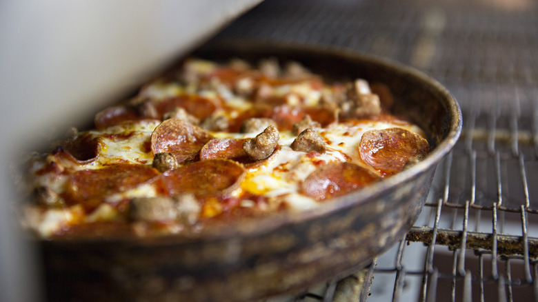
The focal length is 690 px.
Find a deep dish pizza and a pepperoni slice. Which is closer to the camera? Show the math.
Deep dish pizza: pixel (218, 152), depth ≈ 39.5 cm
Pepperoni slice: pixel (106, 182), depth ≈ 35.5 cm
Depths: 35.5 < 39.5
Closer: pepperoni slice
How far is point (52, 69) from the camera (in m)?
0.26
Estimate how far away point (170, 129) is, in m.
0.41
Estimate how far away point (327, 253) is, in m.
0.32
